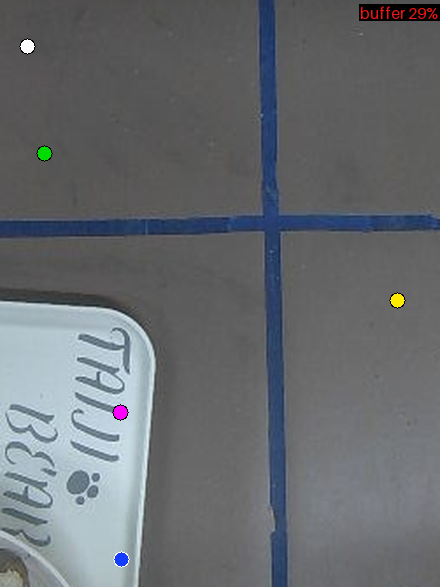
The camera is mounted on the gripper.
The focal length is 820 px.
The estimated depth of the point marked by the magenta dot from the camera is 50 centimeters.
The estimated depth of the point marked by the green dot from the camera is 49 centimeters.
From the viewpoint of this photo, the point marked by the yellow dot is 51 centimeters away.
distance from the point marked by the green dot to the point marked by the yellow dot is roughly 23 centimeters
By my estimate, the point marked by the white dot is 49 centimeters from the camera.
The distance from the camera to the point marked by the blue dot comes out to 50 centimeters.
